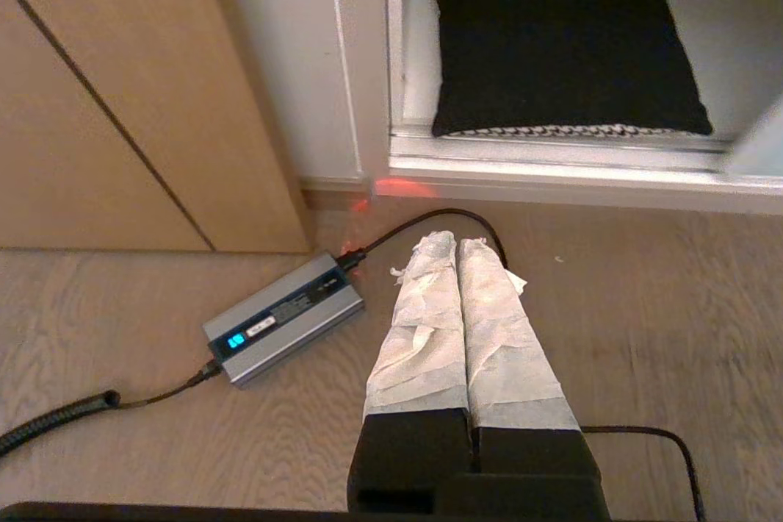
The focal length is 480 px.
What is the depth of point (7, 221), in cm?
69.9
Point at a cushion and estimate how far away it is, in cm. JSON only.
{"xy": [565, 66], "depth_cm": 77.7}
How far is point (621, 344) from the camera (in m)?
0.74
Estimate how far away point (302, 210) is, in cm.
71.3
